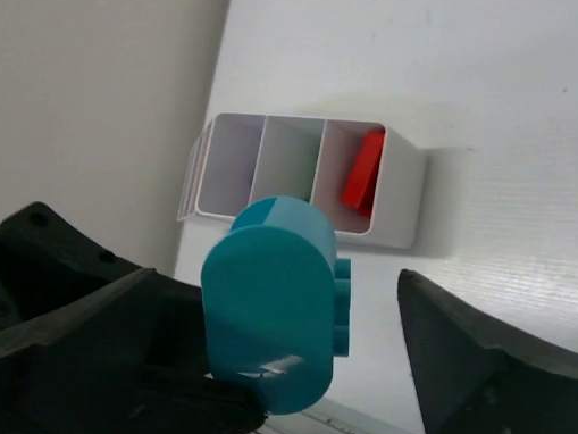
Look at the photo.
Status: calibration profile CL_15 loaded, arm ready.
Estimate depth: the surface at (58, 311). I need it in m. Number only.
0.105
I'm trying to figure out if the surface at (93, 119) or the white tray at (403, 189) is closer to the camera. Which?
white tray at (403, 189)
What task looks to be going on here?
Sorting toy bricks into compartments
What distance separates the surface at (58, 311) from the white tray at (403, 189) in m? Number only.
0.309
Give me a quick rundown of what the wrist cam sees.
A rounded toy brick with studs on one side is close to the camera, near the dark gripper fingers. Behind it, a small open container with three compartments sits on a pale surface, with an item in one of the compartments.
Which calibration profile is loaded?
The loaded calibration profile is CL_15.
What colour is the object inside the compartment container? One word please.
Red
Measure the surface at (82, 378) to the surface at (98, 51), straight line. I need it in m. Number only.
0.648
